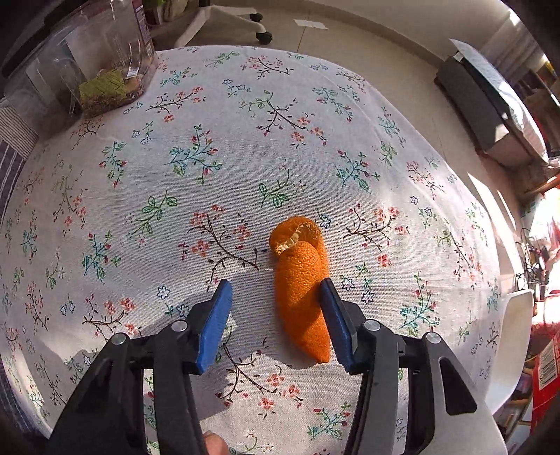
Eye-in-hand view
Tell me the distance from the viewpoint to the point at [377, 227]. (Unit: mm) Just the number.
Answer: 148
What's the distance to the point at [420, 251] from the camera position (mm)? Just the number.
Answer: 146
How much farther away does the point at [163, 81] sit than the point at [203, 155] (mm)? Just the number.
Answer: 22
Compute the depth of the point at [269, 127] in camera coordinates. (Unit: mm) Just the number.
Answer: 161
the camera and the point at [264, 184] more than 90 millimetres apart? (Y/N)
Answer: Y.
Work out how far the point at [203, 155] is from the point at [377, 227]. (Unit: mm) Just the number.
Answer: 140
Estimate depth: the point at [288, 190]. (Unit: mm) Just the number.
Answer: 148
